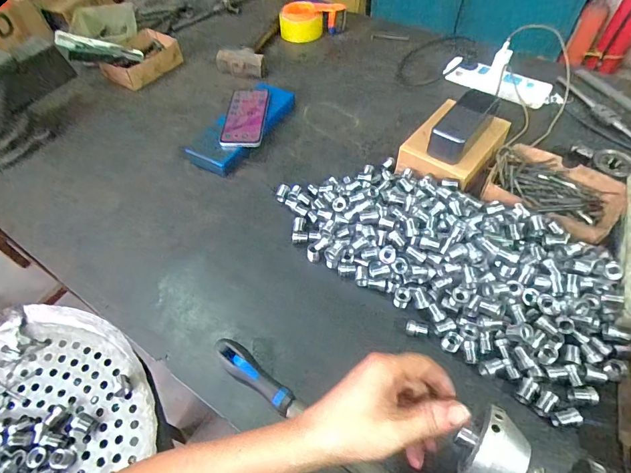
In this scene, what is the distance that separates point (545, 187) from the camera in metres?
0.597

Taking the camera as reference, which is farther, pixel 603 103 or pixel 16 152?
pixel 603 103

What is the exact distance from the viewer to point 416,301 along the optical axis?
500 mm

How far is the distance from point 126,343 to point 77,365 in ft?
0.247

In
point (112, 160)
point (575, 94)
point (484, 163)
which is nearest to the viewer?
point (484, 163)

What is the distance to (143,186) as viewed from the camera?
0.659m

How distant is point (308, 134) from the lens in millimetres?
727

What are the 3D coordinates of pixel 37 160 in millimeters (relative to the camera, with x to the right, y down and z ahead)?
(-515, -142, 673)

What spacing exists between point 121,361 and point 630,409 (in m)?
0.624

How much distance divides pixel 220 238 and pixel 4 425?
0.362m

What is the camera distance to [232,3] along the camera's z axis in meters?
1.126

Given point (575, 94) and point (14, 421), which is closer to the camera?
point (14, 421)

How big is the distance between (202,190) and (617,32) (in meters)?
2.126

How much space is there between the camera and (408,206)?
0.544 metres

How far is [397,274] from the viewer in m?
0.510

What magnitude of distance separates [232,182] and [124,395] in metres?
0.362

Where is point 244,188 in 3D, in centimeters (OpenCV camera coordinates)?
(-12.3, -8.3, 64.3)

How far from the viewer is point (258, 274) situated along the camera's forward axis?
536 millimetres

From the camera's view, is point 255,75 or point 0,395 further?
point 255,75

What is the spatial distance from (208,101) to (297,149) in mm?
246

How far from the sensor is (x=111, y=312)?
1.682 ft

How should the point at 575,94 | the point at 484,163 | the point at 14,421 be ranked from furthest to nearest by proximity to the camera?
the point at 575,94, the point at 484,163, the point at 14,421

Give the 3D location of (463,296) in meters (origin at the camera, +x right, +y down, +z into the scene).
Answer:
(0.185, 0.076, 0.479)
